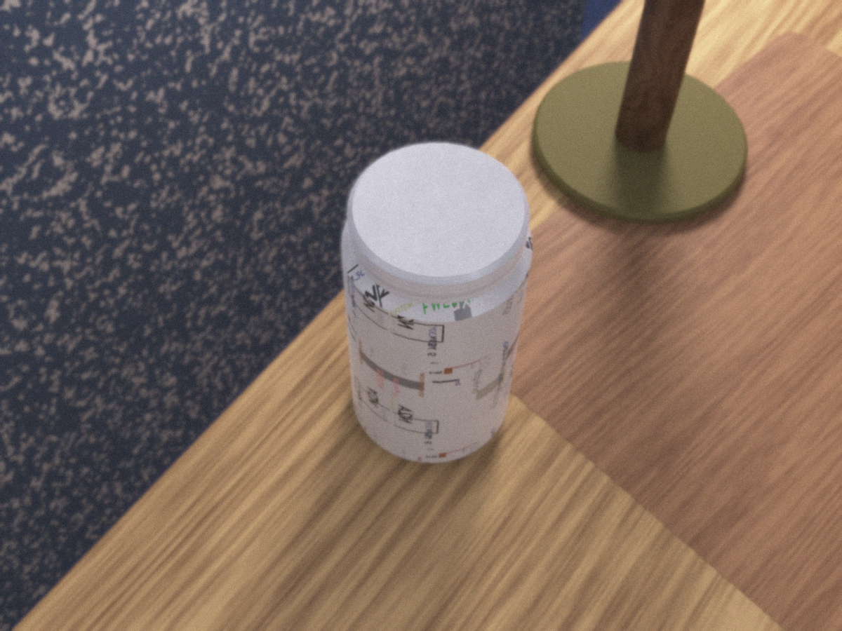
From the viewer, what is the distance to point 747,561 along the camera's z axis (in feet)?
1.463

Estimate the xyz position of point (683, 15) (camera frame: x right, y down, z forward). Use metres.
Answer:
(0.116, -0.133, 0.485)

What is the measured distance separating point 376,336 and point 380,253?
0.136ft

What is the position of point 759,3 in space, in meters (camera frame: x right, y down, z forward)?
(0.197, -0.182, 0.636)

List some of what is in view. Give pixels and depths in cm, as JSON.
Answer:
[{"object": "jar", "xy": [434, 297], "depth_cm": 36.5}]

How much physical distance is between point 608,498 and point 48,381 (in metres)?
0.574

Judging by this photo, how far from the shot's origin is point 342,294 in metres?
0.517

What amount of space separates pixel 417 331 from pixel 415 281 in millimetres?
26

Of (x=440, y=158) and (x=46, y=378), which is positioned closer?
(x=440, y=158)

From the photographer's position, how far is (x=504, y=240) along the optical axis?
0.367m

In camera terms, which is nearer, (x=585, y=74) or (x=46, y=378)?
(x=585, y=74)

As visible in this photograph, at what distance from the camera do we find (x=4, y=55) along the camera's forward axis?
673 mm

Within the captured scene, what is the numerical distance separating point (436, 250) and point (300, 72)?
63.7 centimetres

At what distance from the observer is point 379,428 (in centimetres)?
45.3

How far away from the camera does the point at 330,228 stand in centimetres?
117.2

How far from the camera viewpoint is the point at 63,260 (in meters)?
0.825

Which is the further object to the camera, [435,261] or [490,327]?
[490,327]

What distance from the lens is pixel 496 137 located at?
57.5 cm
